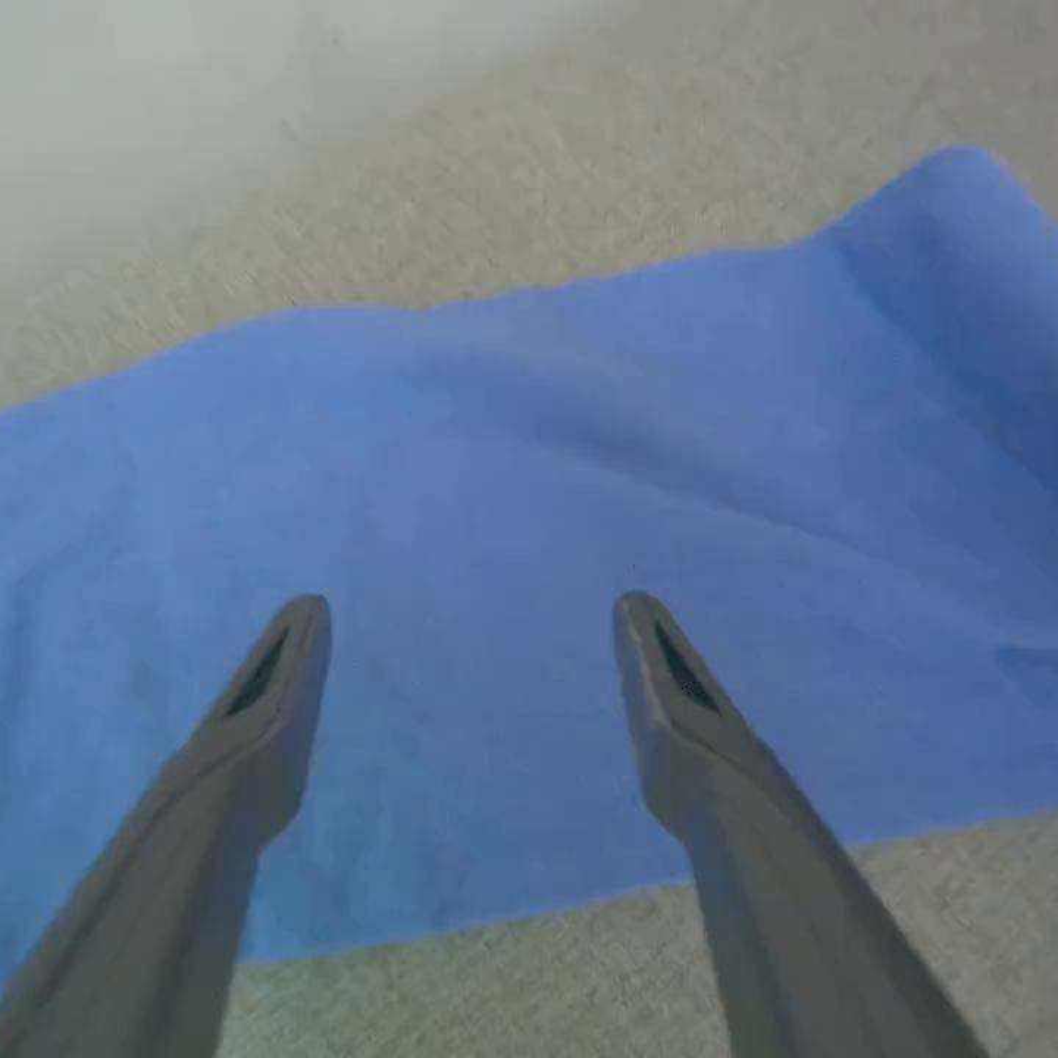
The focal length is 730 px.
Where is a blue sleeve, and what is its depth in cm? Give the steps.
Pixel: (506, 443)
Endpoints: (448, 304), (533, 912)
Size in pixels = sqrt((533 - 448)**2 + (912 - 304)**2) = 614 px
True size ~ 12.8 cm
Depth = focal length * true size / size in pixels = 730 * 12.8 / 614 = 15.2 cm
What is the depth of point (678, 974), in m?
0.12
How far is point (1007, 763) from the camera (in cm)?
13.3
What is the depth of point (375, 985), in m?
0.12
